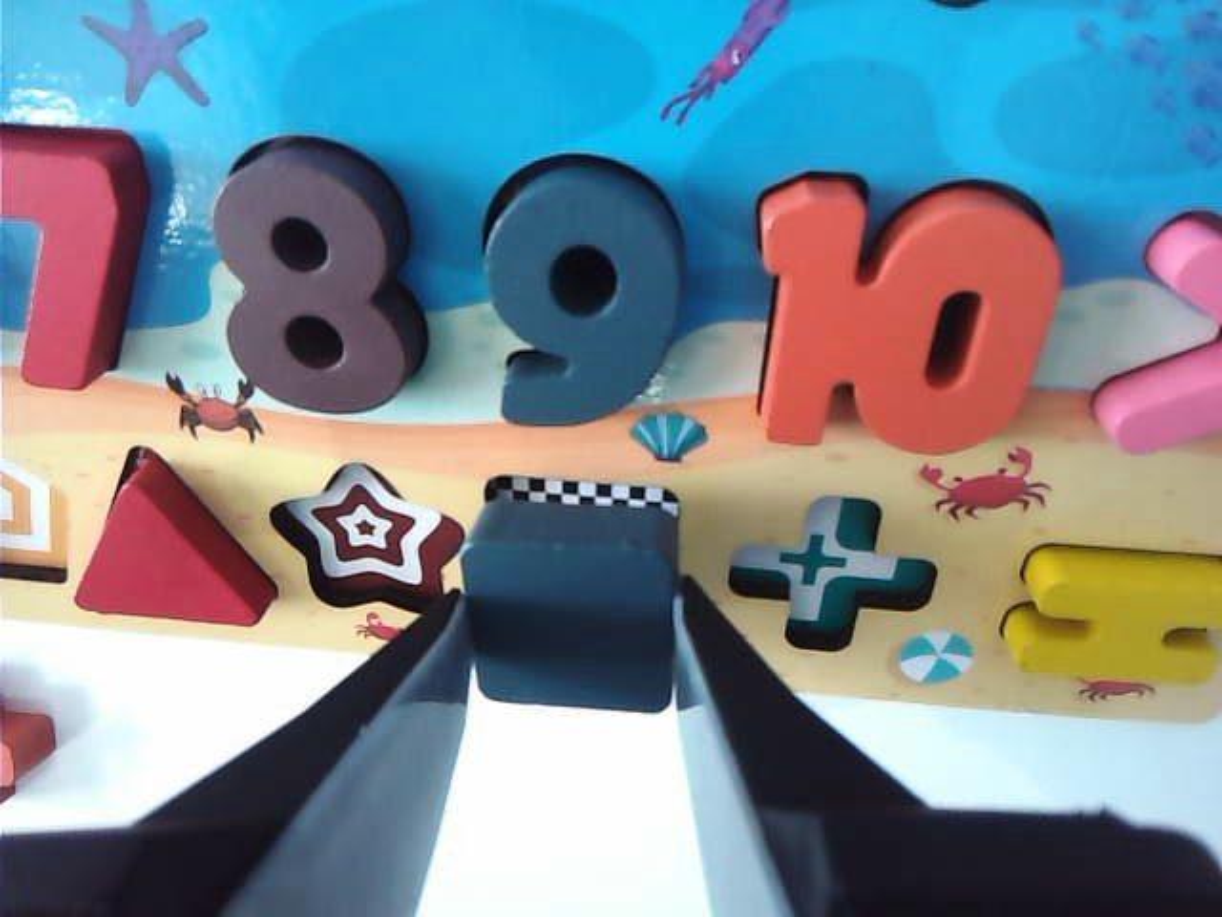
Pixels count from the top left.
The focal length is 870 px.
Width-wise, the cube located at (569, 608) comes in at 3 centimetres.
